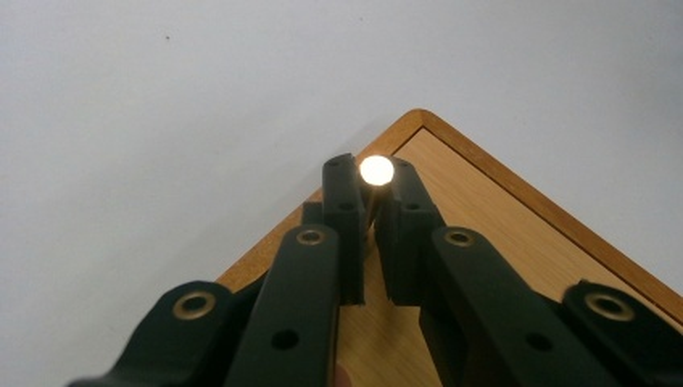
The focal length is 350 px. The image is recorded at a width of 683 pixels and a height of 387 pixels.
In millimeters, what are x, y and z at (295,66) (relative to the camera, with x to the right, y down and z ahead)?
(-24, -67, 185)

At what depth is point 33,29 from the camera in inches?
6.96

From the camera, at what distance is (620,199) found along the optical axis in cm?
16.7

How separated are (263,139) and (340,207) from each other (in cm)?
8.8

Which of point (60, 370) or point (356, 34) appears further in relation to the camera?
point (356, 34)

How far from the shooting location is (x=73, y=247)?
0.126 meters

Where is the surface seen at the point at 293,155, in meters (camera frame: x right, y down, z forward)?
(-0.021, -0.017, 0.158)

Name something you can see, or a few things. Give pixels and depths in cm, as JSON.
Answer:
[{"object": "small pin", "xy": [376, 170], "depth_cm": 9.9}]

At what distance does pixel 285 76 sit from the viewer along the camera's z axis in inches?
7.12

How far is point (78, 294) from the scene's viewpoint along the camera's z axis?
0.118 metres

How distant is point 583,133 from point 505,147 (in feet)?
0.166

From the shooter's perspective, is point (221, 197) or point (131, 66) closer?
point (221, 197)

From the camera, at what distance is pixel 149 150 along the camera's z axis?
5.89 inches

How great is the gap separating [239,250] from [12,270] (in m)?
0.076

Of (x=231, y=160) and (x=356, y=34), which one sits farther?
(x=356, y=34)

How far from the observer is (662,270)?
0.150 m

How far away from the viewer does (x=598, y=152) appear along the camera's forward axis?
181 millimetres

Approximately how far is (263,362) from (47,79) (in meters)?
0.187
